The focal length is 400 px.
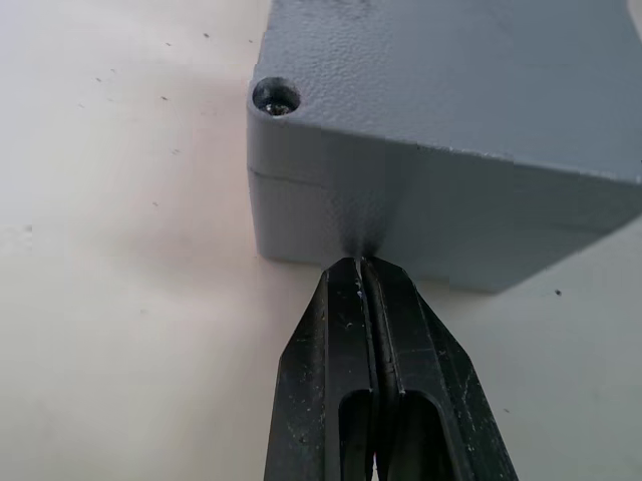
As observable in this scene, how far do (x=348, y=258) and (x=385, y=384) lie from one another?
0.035 m

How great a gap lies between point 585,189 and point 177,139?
0.350 ft

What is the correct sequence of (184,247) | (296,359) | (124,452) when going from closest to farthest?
(296,359) < (124,452) < (184,247)

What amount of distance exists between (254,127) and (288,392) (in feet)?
0.133

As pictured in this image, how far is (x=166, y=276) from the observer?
0.103 meters

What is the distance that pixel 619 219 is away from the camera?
72 mm

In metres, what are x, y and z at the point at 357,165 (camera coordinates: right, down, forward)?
(0.006, -0.012, 0.066)

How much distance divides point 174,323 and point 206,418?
2.4 cm

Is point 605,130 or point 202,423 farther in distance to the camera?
point 202,423

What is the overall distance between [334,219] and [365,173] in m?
0.016

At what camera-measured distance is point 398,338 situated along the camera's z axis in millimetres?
65

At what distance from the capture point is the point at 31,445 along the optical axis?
84 mm

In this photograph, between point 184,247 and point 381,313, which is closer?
point 381,313

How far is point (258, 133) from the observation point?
6.3cm

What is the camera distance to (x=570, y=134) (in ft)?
0.215

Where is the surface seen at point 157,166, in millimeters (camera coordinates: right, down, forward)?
(-48, -21, 116)

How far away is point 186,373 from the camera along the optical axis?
93 mm

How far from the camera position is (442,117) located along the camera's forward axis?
0.064 meters

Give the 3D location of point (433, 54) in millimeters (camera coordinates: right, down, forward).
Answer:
(20, -33, 70)

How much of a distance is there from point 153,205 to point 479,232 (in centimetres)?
8.5

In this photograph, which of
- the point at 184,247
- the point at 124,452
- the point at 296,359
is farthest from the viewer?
the point at 184,247

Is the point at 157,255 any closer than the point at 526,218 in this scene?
No

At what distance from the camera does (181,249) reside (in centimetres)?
10.6
